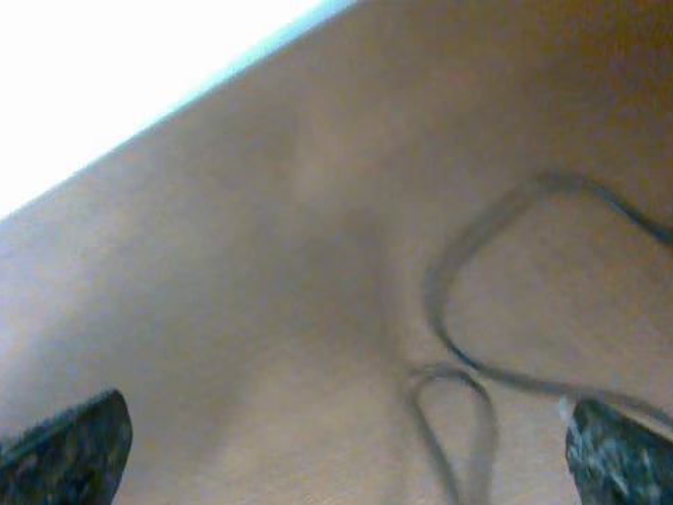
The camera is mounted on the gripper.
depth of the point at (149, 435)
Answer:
0.270 m.
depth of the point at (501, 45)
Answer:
0.287 m.
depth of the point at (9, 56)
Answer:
0.314 m.
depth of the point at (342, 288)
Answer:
0.263 m.
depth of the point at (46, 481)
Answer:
0.071 m.
